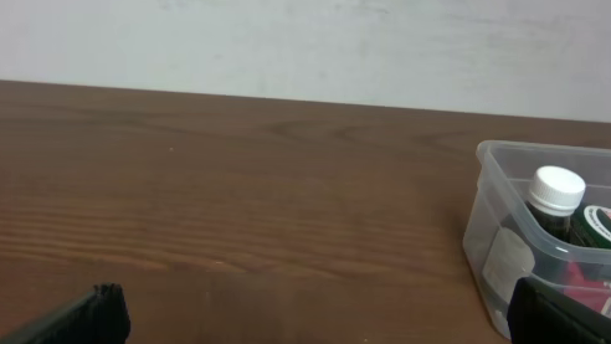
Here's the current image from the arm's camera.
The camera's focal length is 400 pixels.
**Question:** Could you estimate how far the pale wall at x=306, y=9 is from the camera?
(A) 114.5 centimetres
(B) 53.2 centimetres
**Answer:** (B)

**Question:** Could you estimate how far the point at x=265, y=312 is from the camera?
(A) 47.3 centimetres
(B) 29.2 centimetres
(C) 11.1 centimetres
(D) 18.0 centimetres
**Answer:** (B)

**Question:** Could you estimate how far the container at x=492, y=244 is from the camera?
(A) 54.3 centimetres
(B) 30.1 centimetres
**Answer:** (B)

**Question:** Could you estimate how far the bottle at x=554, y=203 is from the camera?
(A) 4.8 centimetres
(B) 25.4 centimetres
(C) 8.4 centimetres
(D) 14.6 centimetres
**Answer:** (B)

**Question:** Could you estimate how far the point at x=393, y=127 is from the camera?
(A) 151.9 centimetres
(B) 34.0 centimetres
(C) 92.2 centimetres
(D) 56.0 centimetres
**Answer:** (D)

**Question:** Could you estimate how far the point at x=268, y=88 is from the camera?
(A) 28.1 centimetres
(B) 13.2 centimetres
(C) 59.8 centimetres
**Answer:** (C)

